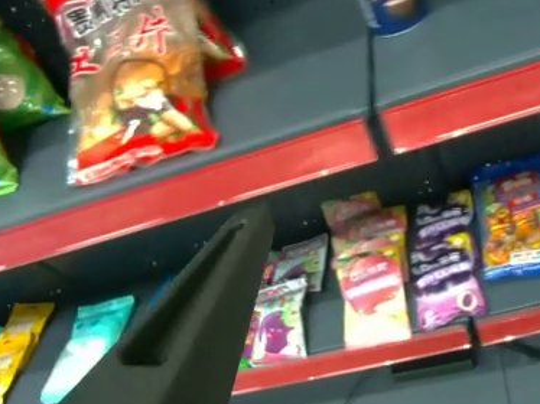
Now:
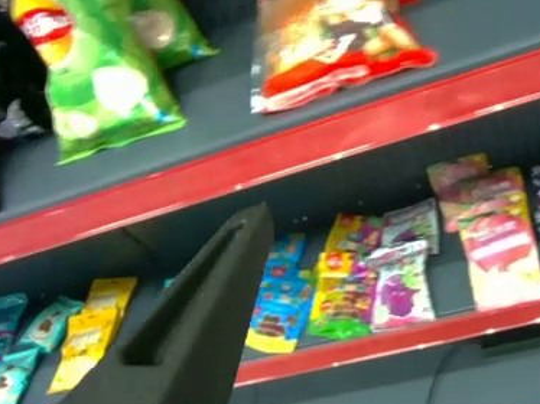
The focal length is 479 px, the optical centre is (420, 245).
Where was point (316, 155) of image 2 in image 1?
[117, 226]
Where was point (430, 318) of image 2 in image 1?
[303, 355]
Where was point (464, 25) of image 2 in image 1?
[258, 104]
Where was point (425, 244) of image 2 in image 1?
[304, 282]
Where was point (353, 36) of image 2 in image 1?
[138, 121]
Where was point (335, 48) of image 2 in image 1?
[125, 131]
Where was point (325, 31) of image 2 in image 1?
[116, 115]
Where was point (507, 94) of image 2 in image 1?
[277, 176]
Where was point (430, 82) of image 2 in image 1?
[208, 165]
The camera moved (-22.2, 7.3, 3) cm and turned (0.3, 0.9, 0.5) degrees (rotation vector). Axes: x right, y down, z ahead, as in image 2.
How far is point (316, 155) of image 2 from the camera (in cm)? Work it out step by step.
Same point in image 1: (117, 226)
Lens distortion: small
Corrected for the turn = (117, 226) rotated by (-0.3, -0.9, -0.5) degrees = (106, 231)
Disparity in x = 106 − 316 = -210 px
Pixels from centre = 106 − 420 = -314 px
Depth = (focal length × move right − pixels from centre × move ahead) ÷ disparity = (479 × (-22.2) − (-314) × 3) ÷ (-210) = (-10633.8 − (-942)) ÷ (-210) = -9691.8 ÷ (-210) = 46.2 cm
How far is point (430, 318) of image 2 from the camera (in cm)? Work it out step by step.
Same point in image 1: (303, 355)
Lens distortion: small
Corrected for the turn = (303, 355) rotated by (-0.3, -0.9, -0.5) degrees = (296, 359)
Disparity in x = 296 − 430 = -134 px
Pixels from centre = 296 − 420 = -124 px
Depth = (focal length × move right − pixels from centre × move ahead) ÷ disparity = (479 × (-22.2) − (-124) × 3) ÷ (-134) = (-10633.8 − (-372)) ÷ (-134) = -10261.8 ÷ (-134) = 76.6 cm
